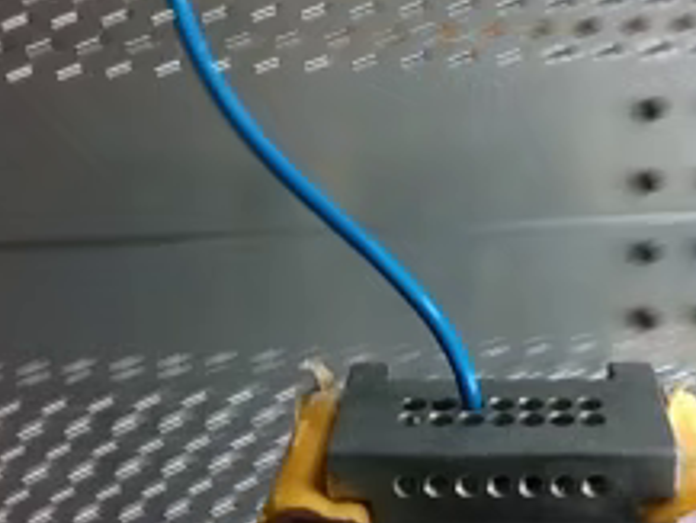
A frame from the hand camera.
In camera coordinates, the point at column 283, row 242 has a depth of 422 mm.
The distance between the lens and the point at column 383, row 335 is 424 mm.
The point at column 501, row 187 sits 409 mm from the camera.
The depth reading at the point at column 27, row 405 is 444 mm.
